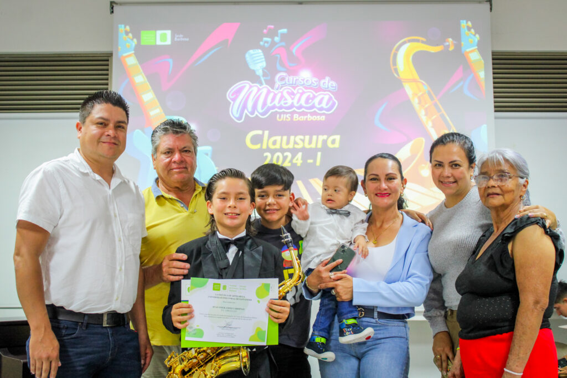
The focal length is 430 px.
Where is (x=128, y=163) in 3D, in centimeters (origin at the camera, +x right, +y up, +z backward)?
(-153, 25, -423)

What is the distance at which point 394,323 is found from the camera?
2.29 meters

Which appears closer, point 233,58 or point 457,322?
point 457,322

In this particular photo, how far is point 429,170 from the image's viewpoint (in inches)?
168

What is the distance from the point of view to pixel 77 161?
2.19 m

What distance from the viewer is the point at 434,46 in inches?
173

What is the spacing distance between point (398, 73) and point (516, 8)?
1737 millimetres

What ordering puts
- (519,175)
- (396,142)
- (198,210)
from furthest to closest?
(396,142) → (198,210) → (519,175)

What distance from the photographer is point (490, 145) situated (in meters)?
4.24

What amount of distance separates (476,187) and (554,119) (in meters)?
3.01

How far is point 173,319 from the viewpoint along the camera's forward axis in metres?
2.12

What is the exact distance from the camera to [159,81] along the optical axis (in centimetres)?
431

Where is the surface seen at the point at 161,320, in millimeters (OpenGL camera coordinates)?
(-741, -797, -2590)

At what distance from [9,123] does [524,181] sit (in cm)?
505

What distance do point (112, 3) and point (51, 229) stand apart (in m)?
3.30

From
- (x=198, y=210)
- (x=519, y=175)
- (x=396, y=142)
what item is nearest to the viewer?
(x=519, y=175)

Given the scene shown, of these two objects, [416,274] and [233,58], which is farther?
[233,58]

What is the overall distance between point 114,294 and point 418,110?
3.40 metres

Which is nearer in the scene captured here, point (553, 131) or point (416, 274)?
point (416, 274)

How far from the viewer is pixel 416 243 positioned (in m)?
2.41

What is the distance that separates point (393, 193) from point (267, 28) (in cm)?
268

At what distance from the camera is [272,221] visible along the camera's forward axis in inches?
102

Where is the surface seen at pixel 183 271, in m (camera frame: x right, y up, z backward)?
(-0.52, -0.43, -2.21)
